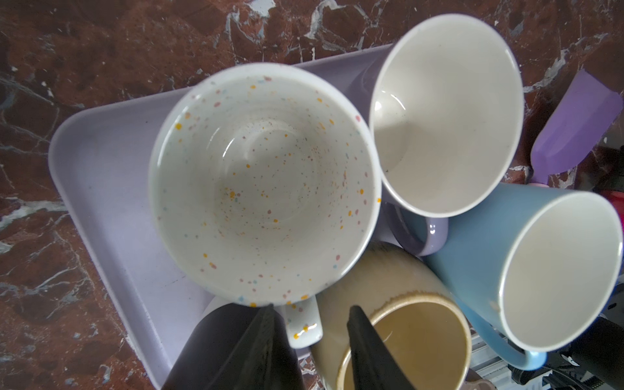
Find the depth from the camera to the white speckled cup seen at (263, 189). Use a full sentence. The depth of the white speckled cup seen at (263, 189) is 6.3 inches.
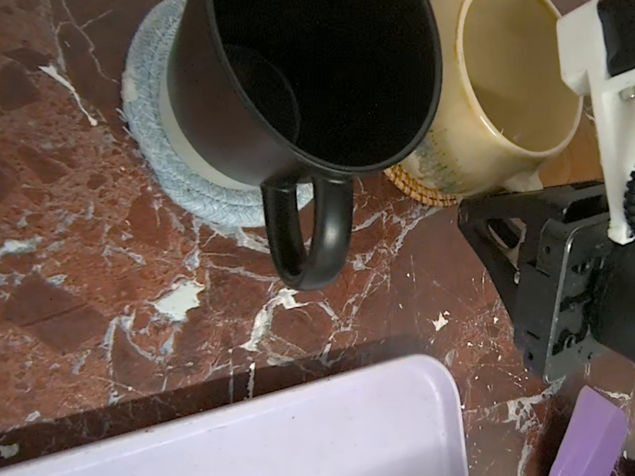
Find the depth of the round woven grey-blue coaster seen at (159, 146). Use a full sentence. The depth of the round woven grey-blue coaster seen at (159, 146) is 9.8 inches.
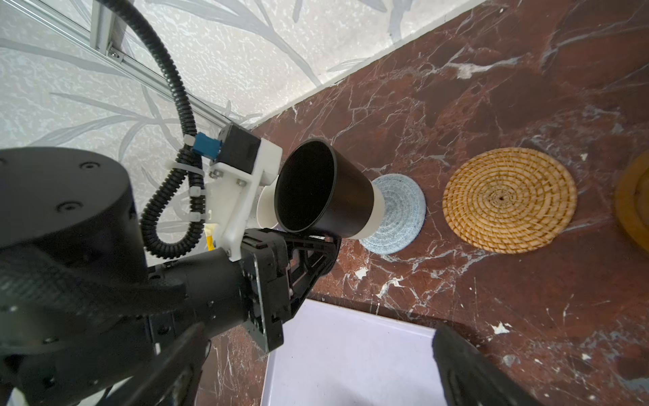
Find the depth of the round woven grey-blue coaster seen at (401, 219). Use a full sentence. The depth of the round woven grey-blue coaster seen at (401, 219) is 11.9 inches.
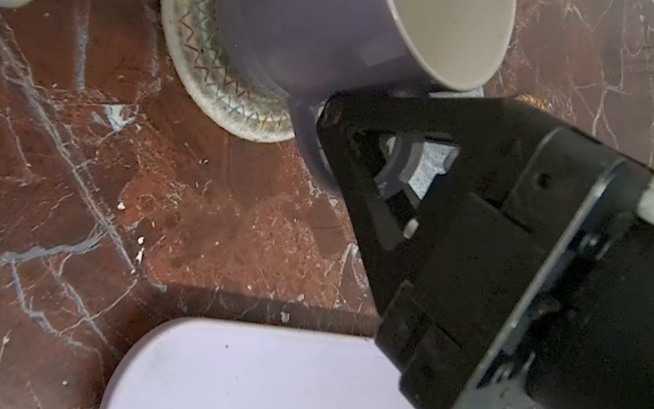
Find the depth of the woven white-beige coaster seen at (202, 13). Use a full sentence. The depth of the woven white-beige coaster seen at (202, 13) is 8.5 inches.
